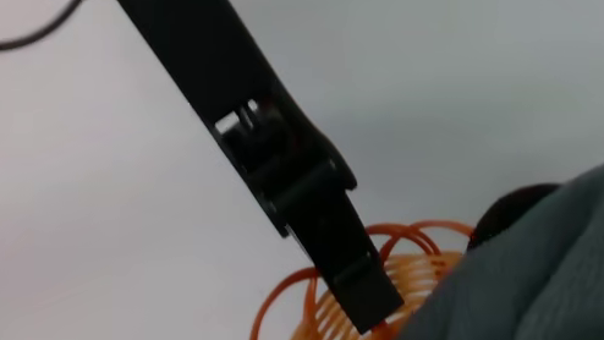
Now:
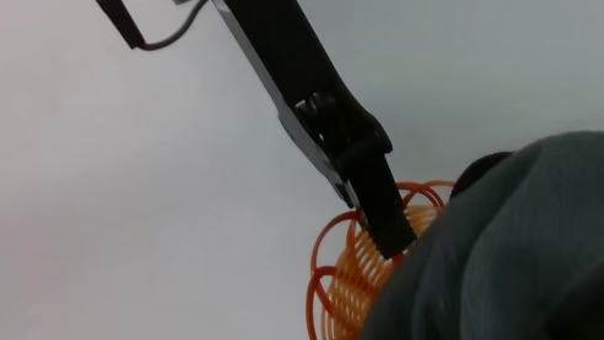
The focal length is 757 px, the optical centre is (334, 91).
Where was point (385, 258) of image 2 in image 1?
[361, 330]
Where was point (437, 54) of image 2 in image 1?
[423, 48]
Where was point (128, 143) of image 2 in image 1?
[47, 170]
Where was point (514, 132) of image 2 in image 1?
[520, 140]
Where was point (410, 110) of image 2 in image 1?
[392, 117]
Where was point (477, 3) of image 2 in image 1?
out of view
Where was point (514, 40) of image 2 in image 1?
[514, 29]
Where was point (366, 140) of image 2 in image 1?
[319, 171]
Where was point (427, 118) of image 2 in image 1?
[413, 125]
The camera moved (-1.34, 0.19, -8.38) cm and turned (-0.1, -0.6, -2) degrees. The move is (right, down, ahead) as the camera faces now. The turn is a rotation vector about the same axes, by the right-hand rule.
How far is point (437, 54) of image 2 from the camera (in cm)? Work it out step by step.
In image 1: (423, 48)
Lens distortion: small
Corrected for the turn = (423, 48) rotated by (0.1, 0.6, 2) degrees = (433, 50)
Disparity in x = 433 − 437 = -4 px, too small to triangulate
Estimated depth ≈ 50.2 cm
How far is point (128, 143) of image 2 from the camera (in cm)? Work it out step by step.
In image 1: (47, 170)
Lens distortion: small
Corrected for the turn = (47, 170) rotated by (0.1, 0.6, 2) degrees = (54, 158)
Disparity in x = 54 − 128 = -74 px
Pixels from centre = 54 − 334 = -280 px
Depth = (focal length × move right − pixels from centre × move ahead) ÷ disparity = (757 × (-1.34) − (-280) × (-8.38)) ÷ (-74) = (-1014.38 − 2346.4) ÷ (-74) = -3360.78 ÷ (-74) = 45.4 cm
